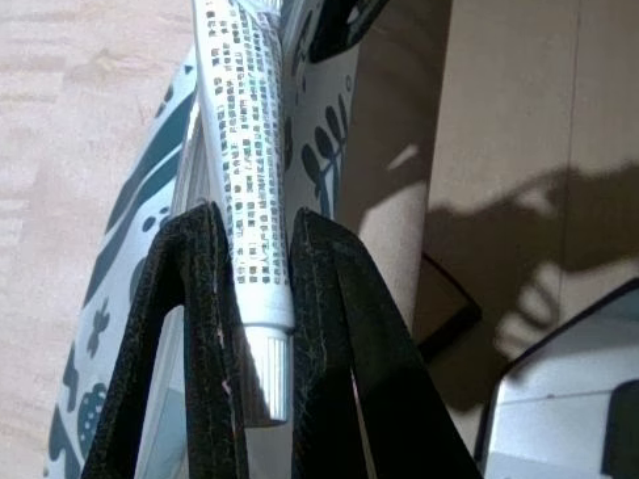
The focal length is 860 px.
What's the z-distance of the spot at 478,96 from the camera, in centimeters? Round it. Just the number.
113
Depth estimate for the spot at 605,247, please. In centimeters, please. Round it. Just the number.
107
Is the spot at 500,7 located more distant from the camera compared to the spot at 46,141? Reply YES or NO.
YES
Of the two, the spot at 61,57 and the spot at 518,333, which is closest to the camera?
spot at 61,57
What's the camera's distance to the spot at 84,183, in centimeters? Round it. Just the number.
29
Based on this photo, what's the distance between the spot at 46,141 and the spot at 84,183, in centimeters? Round it. Just the number.
2
